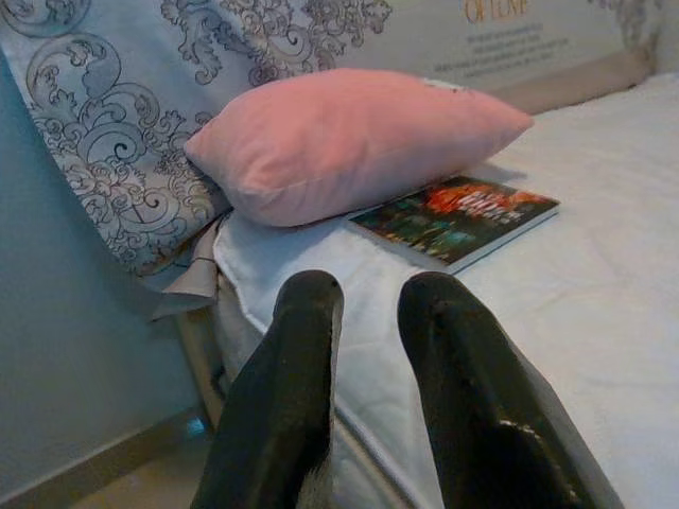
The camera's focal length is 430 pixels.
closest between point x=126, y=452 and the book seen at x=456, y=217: The book seen at x=456, y=217.
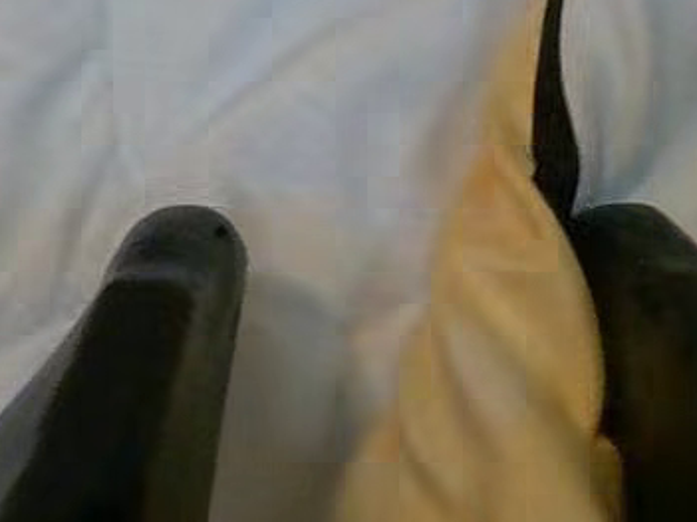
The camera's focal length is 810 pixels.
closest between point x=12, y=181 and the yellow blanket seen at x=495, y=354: The yellow blanket seen at x=495, y=354.
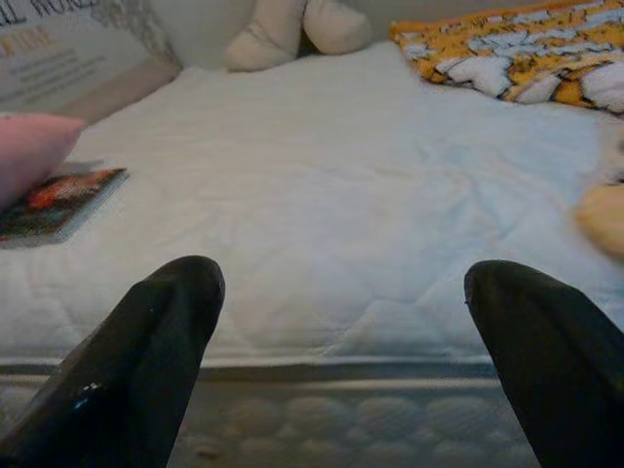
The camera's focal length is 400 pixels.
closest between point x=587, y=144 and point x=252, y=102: Point x=587, y=144.
